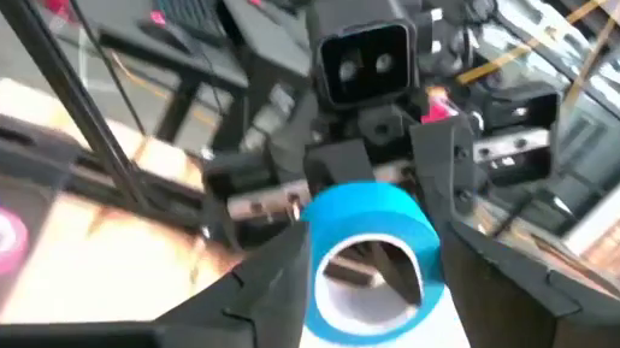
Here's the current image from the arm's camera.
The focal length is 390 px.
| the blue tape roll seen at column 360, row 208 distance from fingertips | 16 millimeters |
